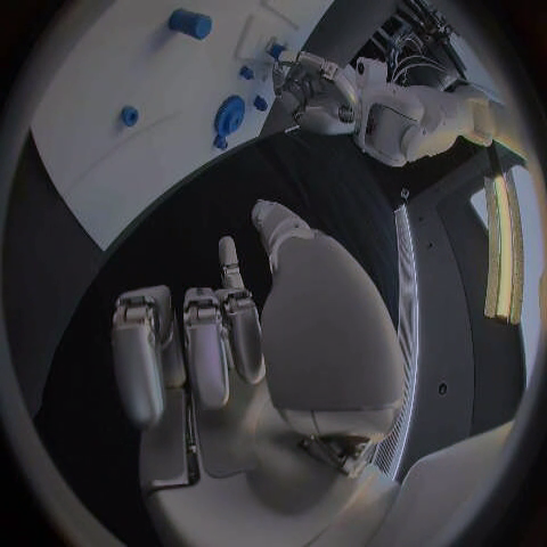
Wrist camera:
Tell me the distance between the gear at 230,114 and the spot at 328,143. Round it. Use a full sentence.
The real-world distance between the gear at 230,114 and the spot at 328,143 is approximately 1.73 meters.

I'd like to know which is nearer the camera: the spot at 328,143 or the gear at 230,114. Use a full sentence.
Weighing the spot at 328,143 against the gear at 230,114 for camera distance, the nearer is the gear at 230,114.

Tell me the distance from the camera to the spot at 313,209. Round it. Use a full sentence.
The camera is separated from the spot at 313,209 by 0.90 meters.

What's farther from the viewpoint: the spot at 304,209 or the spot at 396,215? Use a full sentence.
Out of the spot at 304,209 and the spot at 396,215, the one further from the camera is the spot at 396,215.

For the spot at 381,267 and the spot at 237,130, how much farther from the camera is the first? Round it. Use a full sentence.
From the viewpoint, the spot at 381,267 is farther than the spot at 237,130 by approximately 0.92 meters.

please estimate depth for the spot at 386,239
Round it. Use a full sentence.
The z-distance from the camera to the spot at 386,239 is 1.40 meters.

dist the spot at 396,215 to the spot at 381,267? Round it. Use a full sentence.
The distance of the spot at 396,215 from the spot at 381,267 is about 1.46 meters.

